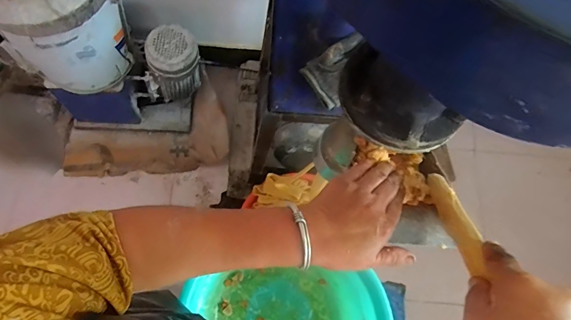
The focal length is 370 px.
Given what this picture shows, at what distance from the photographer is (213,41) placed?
4.257 feet

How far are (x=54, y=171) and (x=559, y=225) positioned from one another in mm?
1966

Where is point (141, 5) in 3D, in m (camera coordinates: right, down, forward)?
(-0.472, -0.505, 1.148)

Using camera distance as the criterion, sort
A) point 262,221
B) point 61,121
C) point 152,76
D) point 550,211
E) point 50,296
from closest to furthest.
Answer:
point 50,296
point 262,221
point 152,76
point 61,121
point 550,211

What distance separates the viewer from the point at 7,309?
0.20 metres

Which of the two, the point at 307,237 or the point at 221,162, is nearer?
the point at 307,237

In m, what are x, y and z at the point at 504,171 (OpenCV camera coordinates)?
(0.828, 0.045, 1.540)

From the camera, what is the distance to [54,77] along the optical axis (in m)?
1.01

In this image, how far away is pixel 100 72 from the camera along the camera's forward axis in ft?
3.35

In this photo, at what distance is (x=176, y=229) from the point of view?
0.34 metres

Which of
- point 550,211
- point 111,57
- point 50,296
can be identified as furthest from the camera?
point 550,211

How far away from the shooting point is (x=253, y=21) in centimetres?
123.6

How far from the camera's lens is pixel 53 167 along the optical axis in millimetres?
1325

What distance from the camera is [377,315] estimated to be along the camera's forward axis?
2.616ft

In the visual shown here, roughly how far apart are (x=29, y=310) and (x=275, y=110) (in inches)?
25.48

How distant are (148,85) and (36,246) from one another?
1.02m

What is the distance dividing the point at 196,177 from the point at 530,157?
1.29m

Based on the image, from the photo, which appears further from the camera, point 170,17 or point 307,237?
point 170,17

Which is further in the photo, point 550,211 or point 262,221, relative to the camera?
point 550,211

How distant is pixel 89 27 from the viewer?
817 mm

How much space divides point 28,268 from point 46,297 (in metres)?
0.03

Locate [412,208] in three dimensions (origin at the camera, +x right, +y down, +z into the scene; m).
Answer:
(0.145, 0.057, 0.451)

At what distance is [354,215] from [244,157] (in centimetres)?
106.9
